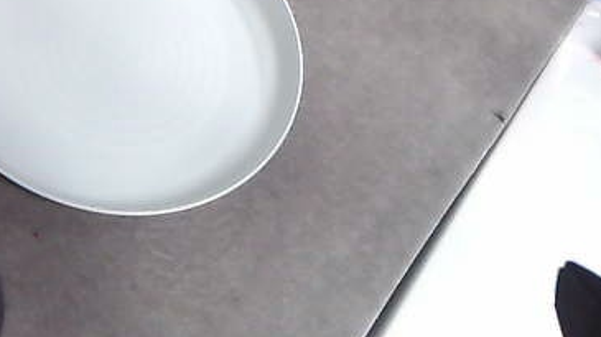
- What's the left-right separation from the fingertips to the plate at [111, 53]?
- left by 8.8cm
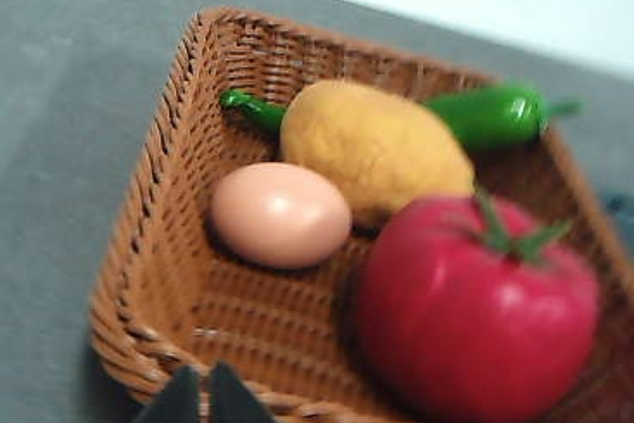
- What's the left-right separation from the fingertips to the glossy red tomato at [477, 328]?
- right by 8.4cm
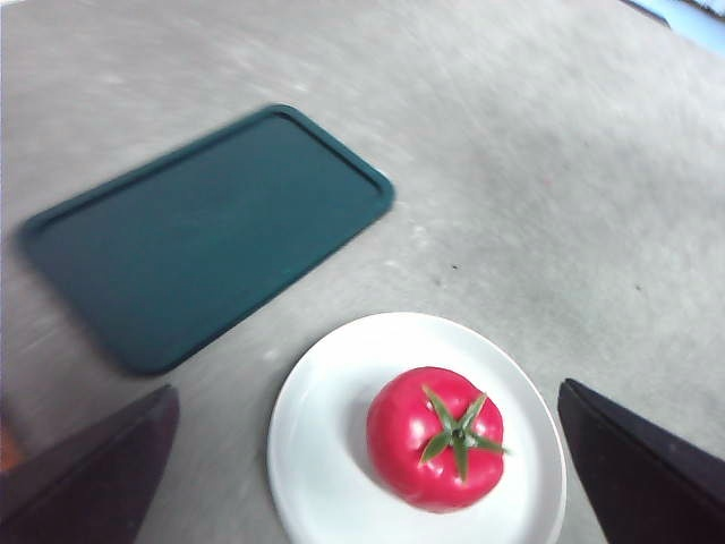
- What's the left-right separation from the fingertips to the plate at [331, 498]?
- left by 2.5cm
